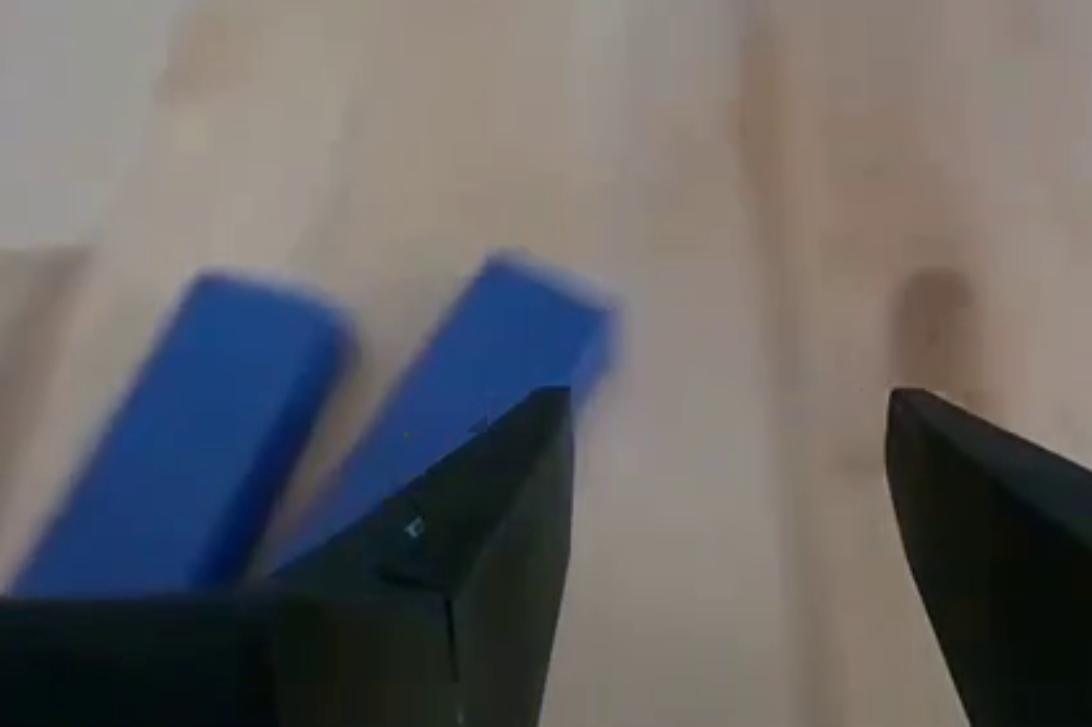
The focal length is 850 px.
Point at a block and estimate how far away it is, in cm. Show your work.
Pixel: (152, 532)
Edge pixels: (112, 415), (270, 507)
Size in the image = √((270 − 112)² + (507 − 415)²) = 183 px
Actual size ≈ 2.6 cm
Depth = focal length × actual size ÷ size in the image = 850 × 2.6 ÷ 183 = 12.1 cm
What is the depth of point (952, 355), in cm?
15.0
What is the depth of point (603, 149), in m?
0.170
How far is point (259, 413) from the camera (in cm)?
12.6
